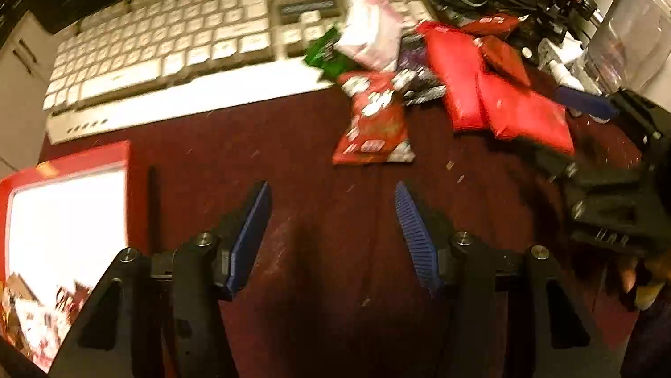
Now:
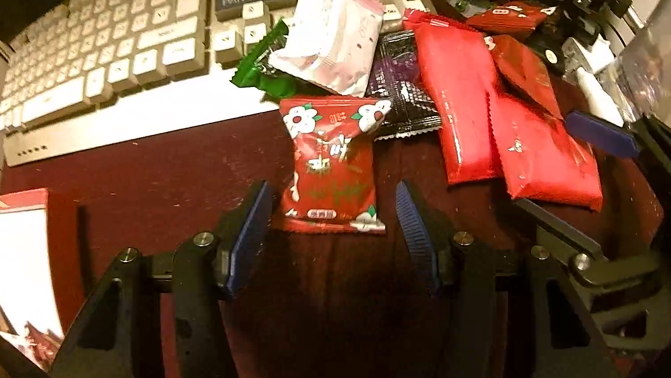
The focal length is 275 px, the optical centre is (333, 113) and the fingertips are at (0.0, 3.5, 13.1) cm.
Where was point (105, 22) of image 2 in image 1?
[177, 18]
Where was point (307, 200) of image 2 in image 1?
[362, 137]
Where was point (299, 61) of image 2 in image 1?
[355, 47]
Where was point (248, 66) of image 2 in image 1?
[315, 52]
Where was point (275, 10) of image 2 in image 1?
[325, 18]
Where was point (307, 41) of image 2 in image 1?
[359, 36]
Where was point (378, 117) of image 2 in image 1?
[406, 83]
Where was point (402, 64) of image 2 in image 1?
[417, 54]
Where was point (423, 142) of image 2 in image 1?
[433, 108]
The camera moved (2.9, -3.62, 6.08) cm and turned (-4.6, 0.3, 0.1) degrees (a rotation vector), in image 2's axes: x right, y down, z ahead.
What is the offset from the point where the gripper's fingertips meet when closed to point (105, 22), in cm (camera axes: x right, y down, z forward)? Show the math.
In image 1: (177, 18)
Lens distortion: too large to triangulate
Depth by eye ~ 15.2 cm
Right of the camera ~ -17.9 cm
Down from the camera ~ -7.1 cm
From the fingertips = (right, down, depth) - fingertips = (-17.9, -7.1, 15.2) - (0.0, 3.5, 13.1) = (-17.9, -10.6, 2.1) cm
Between the fingers? no
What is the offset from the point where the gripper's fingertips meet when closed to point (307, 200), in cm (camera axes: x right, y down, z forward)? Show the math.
In image 1: (362, 137)
Lens distortion: small
With the camera's turn undone = (362, 137) rotated by (4.6, -0.3, -0.1) degrees = (360, 115)
Parallax in y = 115 - 200 = -85 px
Pixels from centre = 115 - 113 = 2 px
Depth = (focal length * move down - pixels from centre * move ahead) / parallax = (275 * (-3.62) - 2 * 6.08) / (-85) = (-995.5 - 12.16) / (-85) = -1007.66 / (-85) = 11.9 cm
Right of the camera = (x - centre x) * depth / focal length = (307 - 333) * 11.9 / 275 = -1.1 cm
Down from the camera = (y - centre y) * depth / focal length = (200 - 113) * 11.9 / 275 = 3.8 cm
From the fingertips = (right, down, depth) - fingertips = (-1.1, 3.8, 11.9) - (0.0, 3.5, 13.1) = (-1.1, 0.3, -1.2) cm
Between the fingers? yes
